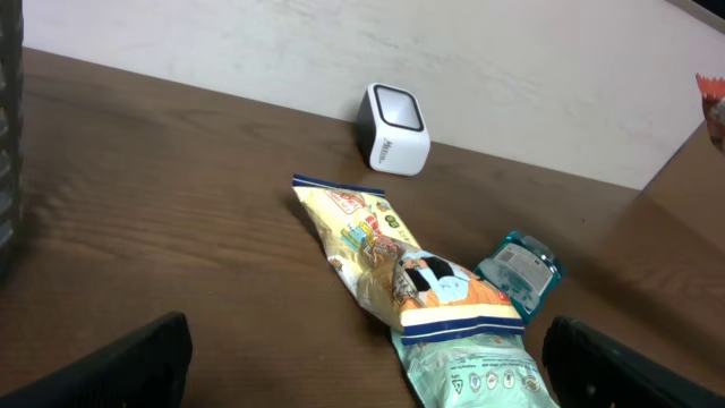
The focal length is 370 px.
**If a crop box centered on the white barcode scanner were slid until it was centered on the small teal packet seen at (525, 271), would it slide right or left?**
Right.

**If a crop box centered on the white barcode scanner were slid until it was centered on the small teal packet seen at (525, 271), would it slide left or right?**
Right.

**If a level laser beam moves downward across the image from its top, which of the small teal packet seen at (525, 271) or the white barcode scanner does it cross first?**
The white barcode scanner.

